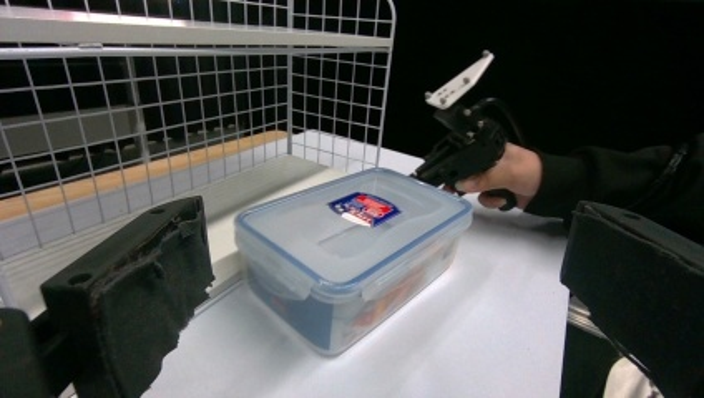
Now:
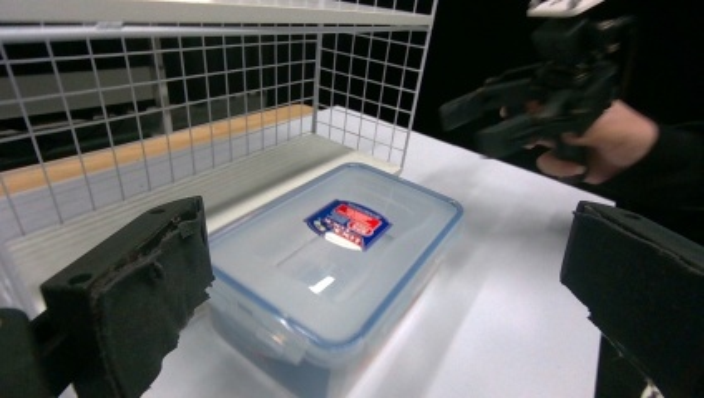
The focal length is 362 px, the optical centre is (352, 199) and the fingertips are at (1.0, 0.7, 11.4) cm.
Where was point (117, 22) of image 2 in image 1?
[92, 43]
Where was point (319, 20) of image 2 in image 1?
[288, 42]
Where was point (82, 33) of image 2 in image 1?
[59, 52]
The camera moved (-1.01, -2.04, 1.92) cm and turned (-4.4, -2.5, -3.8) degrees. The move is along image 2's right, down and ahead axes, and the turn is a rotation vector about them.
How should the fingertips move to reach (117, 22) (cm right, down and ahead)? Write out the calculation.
Match in image 1: (92, 43)
Lens distortion: small
Without the rotation = (92, 43) rotated by (4.4, 2.5, 3.8) degrees = (118, -3)
Parallax in y = -3 - 22 = -25 px
Pixels from centre = -3 - 199 = -202 px
Depth = (focal length · move down - pixels from centre · move ahead) / parallax = (362 · (-2.04) - (-202) · 1.92) / (-25) = (-738.48 - (-387.84)) / (-25) = -350.64 / (-25) = 14.0 cm
Right of the camera = (x - centre x) · depth / focal length = (117 - 352) · 14.0 / 362 = -9.1 cm
Down from the camera = (y - centre y) · depth / focal length = (22 - 199) · 14.0 / 362 = -6.8 cm
Offset = (right, down, depth) - fingertips = (-9.1, -6.8, 14.0) - (1.0, 0.7, 11.4) = (-10.1, -7.5, 2.6) cm
Between the fingers? no
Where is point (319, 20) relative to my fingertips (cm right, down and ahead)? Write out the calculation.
Match in image 1: (288, 42)
Lens distortion: small
Without the rotation = (288, 42) rotated by (4.4, 2.5, 3.8) degrees = (314, 5)
Parallax in y = 5 - 20 = -15 px
Pixels from centre = 5 - 199 = -194 px
Depth = (focal length · move down - pixels from centre · move ahead) / parallax = (362 · (-2.04) - (-194) · 1.92) / (-15) = (-738.48 - (-372.48)) / (-15) = -366 / (-15) = 24.4 cm
Right of the camera = (x - centre x) · depth / focal length = (319 - 352) · 24.4 / 362 = -2.2 cm
Down from the camera = (y - centre y) · depth / focal length = (20 - 199) · 24.4 / 362 = -12.1 cm
Offset = (right, down, depth) - fingertips = (-2.2, -12.1, 24.4) - (1.0, 0.7, 11.4) = (-3.2, -12.8, 13.0) cm
Between the fingers? no
